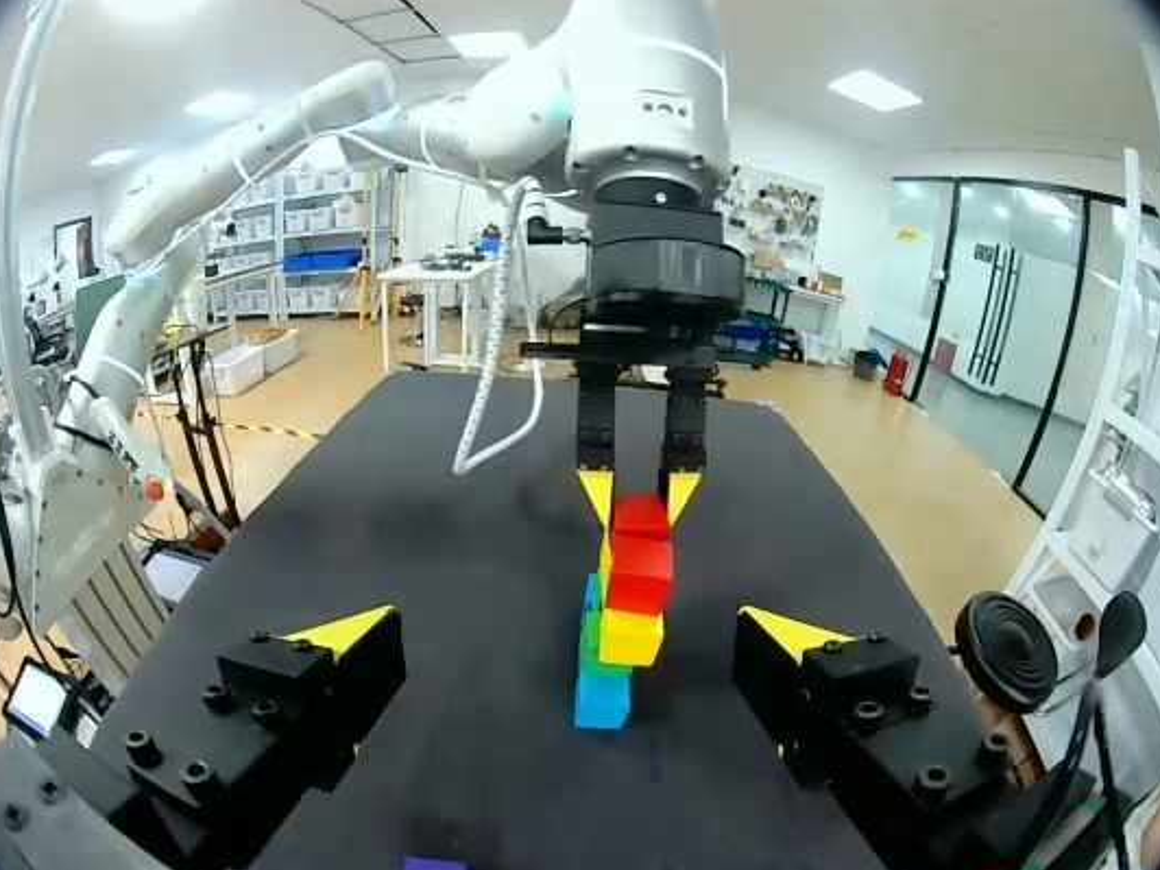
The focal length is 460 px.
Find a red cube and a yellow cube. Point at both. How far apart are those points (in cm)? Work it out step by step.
Red cube: pixel (642, 561), depth ≈ 22.8 cm
Yellow cube: pixel (631, 637), depth ≈ 22.5 cm
Offset in the image plane ≈ 4.1 cm
Depth offset = 22.8 - 22.5 = 0.3 cm
Total distance = √(offset in the image plane² + depth offset²) = √(4.1² + 0.3²) = 4.1 cm
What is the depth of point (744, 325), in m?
3.898
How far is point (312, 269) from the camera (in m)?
3.828
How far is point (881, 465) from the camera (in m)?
2.364
